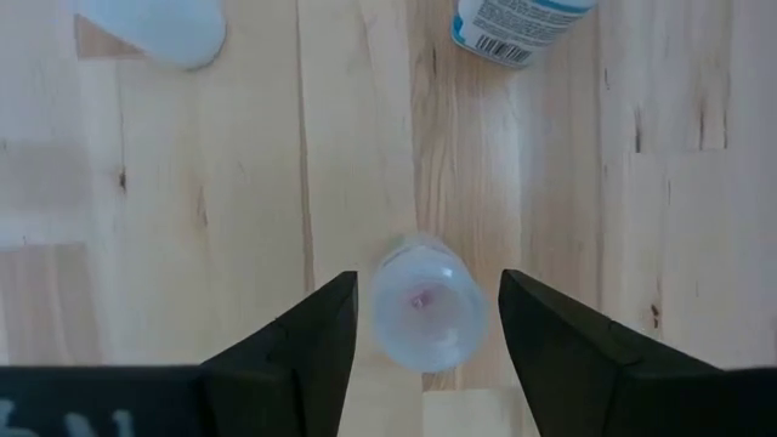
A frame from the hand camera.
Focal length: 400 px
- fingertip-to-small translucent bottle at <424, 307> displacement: 0.2 centimetres left; 0.4 centimetres down; 0.4 centimetres back
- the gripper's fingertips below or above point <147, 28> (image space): below
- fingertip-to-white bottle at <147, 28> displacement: 8.5 centimetres left; 6.9 centimetres up; 3.5 centimetres forward
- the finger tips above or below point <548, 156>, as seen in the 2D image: below
